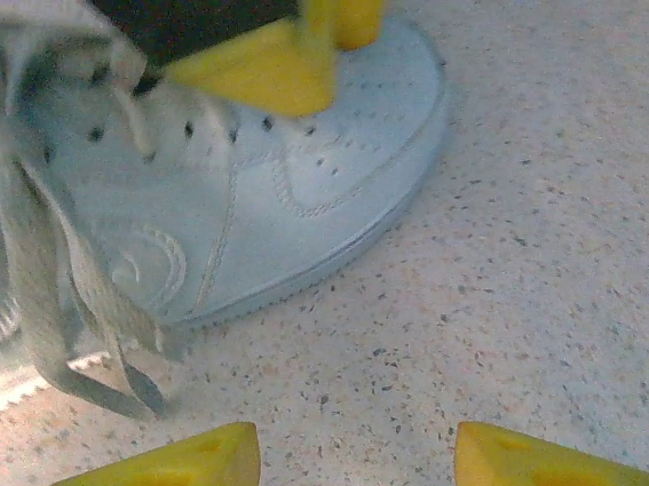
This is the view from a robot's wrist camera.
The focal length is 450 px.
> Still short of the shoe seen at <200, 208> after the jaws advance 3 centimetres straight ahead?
Yes
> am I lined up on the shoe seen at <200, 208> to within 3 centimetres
No
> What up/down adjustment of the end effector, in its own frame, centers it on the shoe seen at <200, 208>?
Up by 3.1 centimetres
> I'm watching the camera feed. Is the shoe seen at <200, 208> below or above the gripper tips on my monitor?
Above
